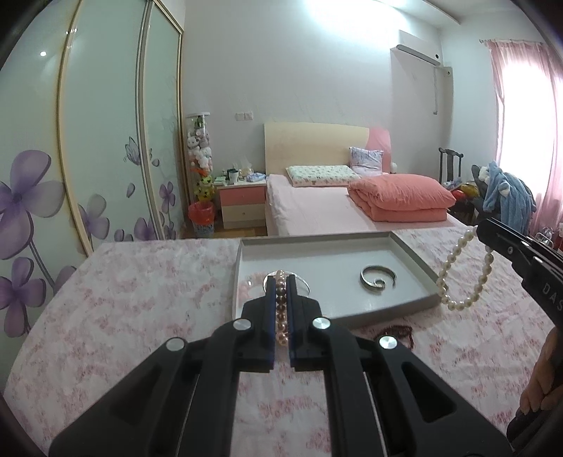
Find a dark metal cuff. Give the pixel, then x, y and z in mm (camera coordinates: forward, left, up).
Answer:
(377, 278), at (343, -168, -85)

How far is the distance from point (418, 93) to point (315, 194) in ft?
7.131

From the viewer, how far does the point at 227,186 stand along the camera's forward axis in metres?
1.935

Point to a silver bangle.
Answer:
[303,281]

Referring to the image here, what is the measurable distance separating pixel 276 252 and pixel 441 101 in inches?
133.41

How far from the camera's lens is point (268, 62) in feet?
5.728

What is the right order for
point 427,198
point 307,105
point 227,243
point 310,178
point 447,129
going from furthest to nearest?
point 447,129 > point 307,105 > point 310,178 > point 427,198 > point 227,243

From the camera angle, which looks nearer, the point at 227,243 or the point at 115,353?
the point at 115,353

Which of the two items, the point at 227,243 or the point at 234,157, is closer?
the point at 227,243

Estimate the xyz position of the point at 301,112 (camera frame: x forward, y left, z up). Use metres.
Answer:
(2.027, -0.211, 1.228)

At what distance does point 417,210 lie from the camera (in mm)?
1204

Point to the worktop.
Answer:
(141, 299)

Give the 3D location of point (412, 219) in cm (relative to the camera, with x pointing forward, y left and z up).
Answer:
(122.8, -86.5, 6.7)

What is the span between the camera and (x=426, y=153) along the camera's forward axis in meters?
2.353

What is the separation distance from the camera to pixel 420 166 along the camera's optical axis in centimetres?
242.5

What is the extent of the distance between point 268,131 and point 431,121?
225.1 cm

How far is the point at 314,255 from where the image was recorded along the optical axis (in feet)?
1.352

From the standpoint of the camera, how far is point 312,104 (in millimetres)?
2003

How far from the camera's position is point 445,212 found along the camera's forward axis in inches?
48.01

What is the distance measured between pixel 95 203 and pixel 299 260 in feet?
3.375
